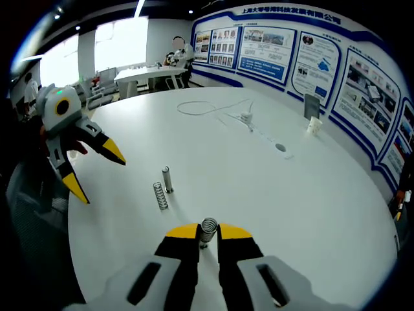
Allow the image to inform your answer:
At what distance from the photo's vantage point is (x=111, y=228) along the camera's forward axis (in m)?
0.162

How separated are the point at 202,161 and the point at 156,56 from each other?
15.408ft

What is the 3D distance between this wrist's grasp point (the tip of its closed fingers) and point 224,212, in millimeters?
103

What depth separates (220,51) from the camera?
101.18 inches

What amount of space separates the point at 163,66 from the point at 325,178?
3.296m

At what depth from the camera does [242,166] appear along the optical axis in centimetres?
31.2

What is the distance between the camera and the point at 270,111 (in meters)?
0.655

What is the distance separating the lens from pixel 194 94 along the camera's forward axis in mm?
686

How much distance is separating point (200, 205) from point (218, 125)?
0.968ft

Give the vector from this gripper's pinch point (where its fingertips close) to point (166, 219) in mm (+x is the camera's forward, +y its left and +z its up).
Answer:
(73, 74, -36)

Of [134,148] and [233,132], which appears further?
[233,132]

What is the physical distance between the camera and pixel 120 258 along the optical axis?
0.429 feet

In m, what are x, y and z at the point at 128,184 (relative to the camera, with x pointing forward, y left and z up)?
(0.235, 0.163, -0.049)

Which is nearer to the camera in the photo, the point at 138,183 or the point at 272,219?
the point at 272,219

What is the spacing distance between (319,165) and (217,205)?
39.1 centimetres

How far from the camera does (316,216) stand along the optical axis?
21.6 centimetres

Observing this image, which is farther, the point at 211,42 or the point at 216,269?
the point at 211,42

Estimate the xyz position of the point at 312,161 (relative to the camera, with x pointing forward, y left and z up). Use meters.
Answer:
(0.366, -0.349, -0.007)

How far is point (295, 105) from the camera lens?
5.601ft

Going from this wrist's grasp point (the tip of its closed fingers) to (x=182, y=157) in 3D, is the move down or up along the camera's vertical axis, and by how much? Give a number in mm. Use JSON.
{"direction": "up", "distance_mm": 68}

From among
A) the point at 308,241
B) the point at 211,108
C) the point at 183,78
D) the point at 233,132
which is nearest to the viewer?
the point at 308,241

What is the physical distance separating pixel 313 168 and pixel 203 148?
349 millimetres

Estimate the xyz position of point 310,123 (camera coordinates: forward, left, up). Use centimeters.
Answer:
(52.3, -50.1, 17.6)

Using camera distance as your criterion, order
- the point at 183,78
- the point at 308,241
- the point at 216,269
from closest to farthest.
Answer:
the point at 216,269
the point at 308,241
the point at 183,78

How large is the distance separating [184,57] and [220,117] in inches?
89.83

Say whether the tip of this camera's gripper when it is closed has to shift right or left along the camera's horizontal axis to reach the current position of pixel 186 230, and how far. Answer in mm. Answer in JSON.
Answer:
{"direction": "left", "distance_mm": 20}

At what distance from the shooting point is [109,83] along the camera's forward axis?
6.982 feet
